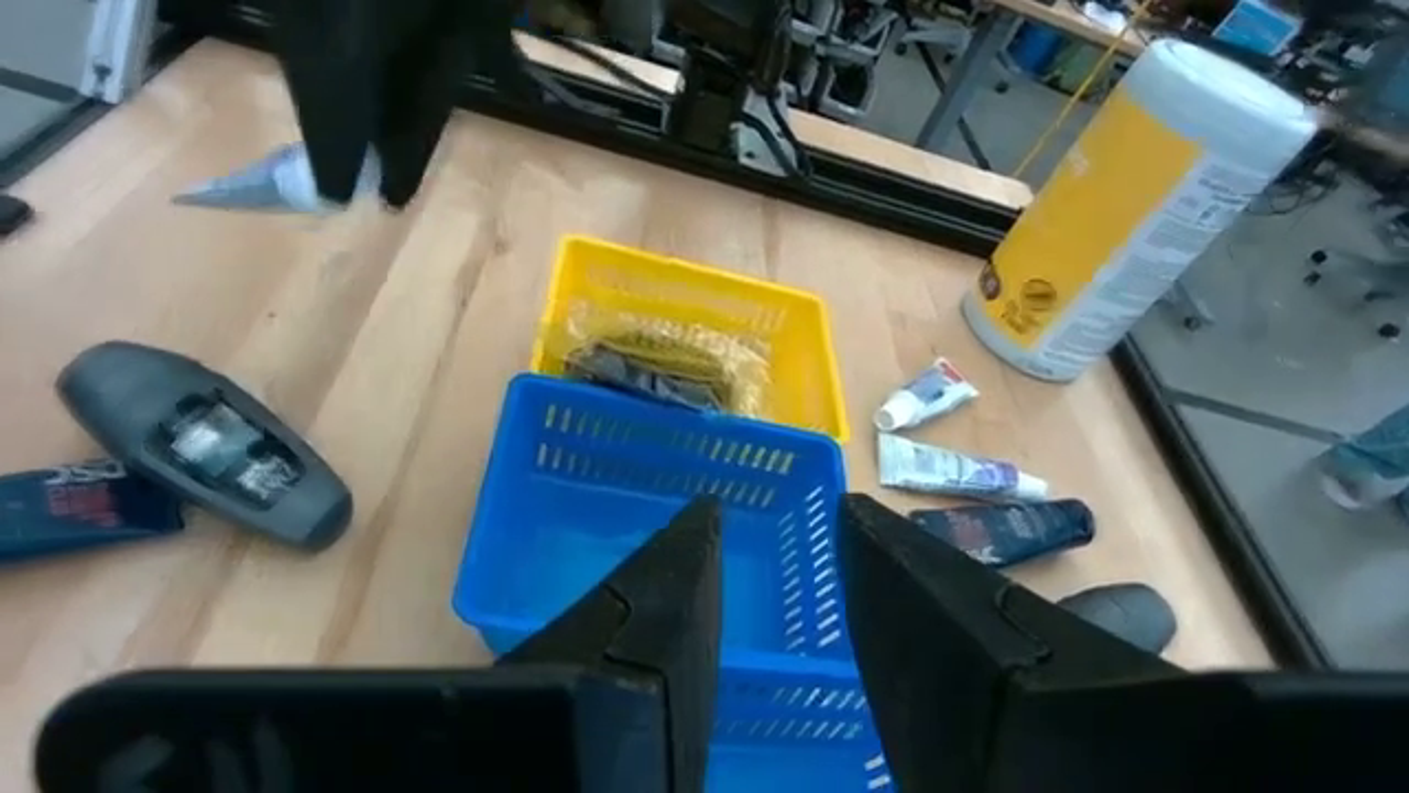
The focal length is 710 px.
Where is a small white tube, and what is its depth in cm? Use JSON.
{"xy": [927, 470], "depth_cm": 41.1}
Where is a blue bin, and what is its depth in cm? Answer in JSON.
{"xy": [604, 459], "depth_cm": 33.2}
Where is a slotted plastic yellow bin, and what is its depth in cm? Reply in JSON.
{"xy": [632, 283], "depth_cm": 39.5}
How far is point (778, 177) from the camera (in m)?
0.579
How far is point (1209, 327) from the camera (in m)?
2.722
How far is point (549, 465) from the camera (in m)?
0.334
